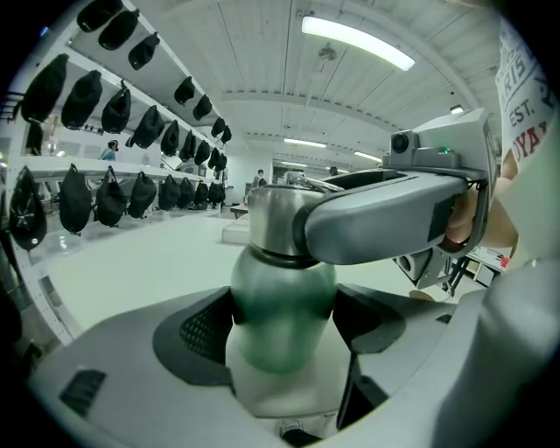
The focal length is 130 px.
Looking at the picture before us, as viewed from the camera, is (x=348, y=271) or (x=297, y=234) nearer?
(x=297, y=234)

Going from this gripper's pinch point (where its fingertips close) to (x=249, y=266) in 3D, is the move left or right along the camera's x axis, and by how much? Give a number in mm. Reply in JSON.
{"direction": "left", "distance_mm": 27}

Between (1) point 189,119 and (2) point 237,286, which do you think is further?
(1) point 189,119

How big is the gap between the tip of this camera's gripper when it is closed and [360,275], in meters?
0.20

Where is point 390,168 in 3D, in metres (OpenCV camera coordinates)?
(0.104, -0.052, 0.100)

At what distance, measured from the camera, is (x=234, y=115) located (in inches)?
103.91

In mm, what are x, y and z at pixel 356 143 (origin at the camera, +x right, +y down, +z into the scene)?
(2249, -2385, 3293)

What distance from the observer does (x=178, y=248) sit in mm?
258

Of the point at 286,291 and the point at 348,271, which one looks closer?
the point at 286,291

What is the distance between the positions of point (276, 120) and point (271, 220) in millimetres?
3800

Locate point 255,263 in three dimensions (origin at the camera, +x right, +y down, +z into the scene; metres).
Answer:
(-0.015, 0.024, 0.076)

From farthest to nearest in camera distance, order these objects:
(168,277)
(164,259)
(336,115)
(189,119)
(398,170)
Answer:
(336,115) > (189,119) > (164,259) > (168,277) > (398,170)

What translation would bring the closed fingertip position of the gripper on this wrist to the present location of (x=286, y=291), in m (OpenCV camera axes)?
(-0.005, -0.015, -0.041)

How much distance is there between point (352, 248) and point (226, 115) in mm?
3610

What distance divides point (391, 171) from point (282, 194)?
0.345 feet

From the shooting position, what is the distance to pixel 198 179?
45.99 inches

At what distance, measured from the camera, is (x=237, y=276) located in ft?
0.27

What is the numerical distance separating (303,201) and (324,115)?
349.5 centimetres

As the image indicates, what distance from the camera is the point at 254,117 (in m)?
2.78

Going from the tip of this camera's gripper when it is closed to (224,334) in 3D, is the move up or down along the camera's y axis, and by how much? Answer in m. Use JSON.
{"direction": "down", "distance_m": 0.040}

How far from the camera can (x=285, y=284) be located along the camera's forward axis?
69mm

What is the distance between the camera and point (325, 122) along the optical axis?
2647 mm

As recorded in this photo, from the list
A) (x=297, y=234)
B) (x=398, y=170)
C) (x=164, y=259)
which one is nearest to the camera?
(x=297, y=234)

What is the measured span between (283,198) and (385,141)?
4.52m

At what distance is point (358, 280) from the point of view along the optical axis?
0.701 ft

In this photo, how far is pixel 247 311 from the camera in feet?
0.26

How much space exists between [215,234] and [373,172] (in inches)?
16.31
